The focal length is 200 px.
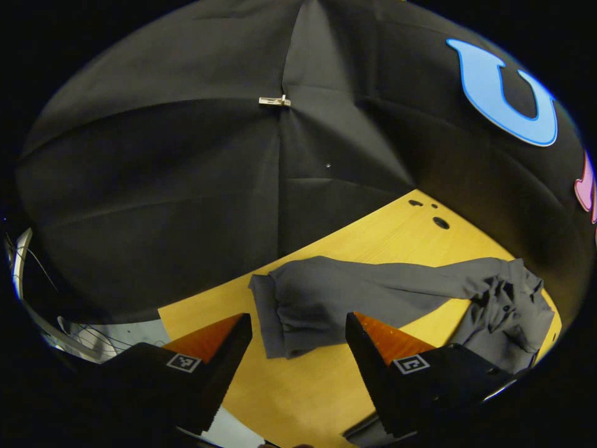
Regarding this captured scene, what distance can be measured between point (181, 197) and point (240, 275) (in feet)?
1.27

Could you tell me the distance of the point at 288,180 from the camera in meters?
0.60

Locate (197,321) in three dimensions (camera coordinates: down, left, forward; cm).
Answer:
(12.7, 11.8, 18.4)

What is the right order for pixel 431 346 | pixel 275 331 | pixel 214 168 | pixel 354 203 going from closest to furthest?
pixel 431 346 < pixel 275 331 < pixel 214 168 < pixel 354 203

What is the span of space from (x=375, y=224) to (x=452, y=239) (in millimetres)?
211

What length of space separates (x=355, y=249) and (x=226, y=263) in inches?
18.78

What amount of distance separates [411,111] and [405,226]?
354 mm

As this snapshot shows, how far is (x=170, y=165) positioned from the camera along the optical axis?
0.41 m

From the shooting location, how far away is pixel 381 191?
624mm

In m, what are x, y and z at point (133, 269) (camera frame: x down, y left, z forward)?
(0.162, 0.540, 0.469)

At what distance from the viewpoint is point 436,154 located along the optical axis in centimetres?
41.8

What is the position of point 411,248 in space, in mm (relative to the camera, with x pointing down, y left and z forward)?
(54, -223, 346)

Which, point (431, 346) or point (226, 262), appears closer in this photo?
point (431, 346)

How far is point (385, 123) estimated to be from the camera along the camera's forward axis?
1.585ft

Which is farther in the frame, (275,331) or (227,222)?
(227,222)

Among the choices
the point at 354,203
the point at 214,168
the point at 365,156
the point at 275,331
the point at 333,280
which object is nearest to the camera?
the point at 275,331

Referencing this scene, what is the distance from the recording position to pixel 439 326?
0.638 ft

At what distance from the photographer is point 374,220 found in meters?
0.42

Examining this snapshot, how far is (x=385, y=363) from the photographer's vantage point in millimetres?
70

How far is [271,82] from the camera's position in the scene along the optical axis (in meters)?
0.41

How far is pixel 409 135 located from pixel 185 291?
0.94 m

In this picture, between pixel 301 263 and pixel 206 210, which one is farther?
pixel 206 210

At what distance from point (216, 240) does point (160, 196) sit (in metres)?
0.23
